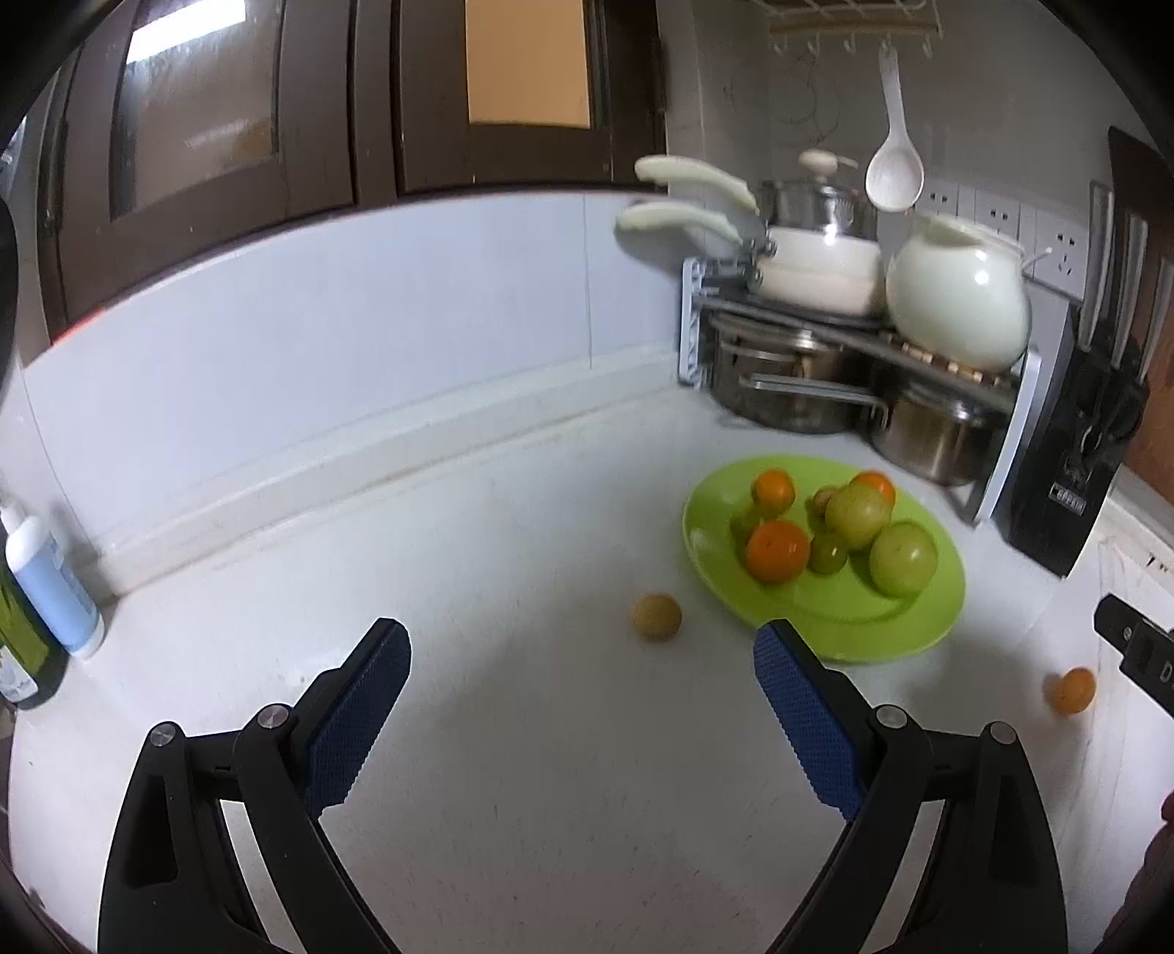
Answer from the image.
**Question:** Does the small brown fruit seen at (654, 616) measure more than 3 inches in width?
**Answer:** Nope

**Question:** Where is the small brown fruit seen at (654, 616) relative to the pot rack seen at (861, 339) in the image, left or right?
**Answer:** Left

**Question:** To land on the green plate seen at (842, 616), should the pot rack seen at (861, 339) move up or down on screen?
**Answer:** Down

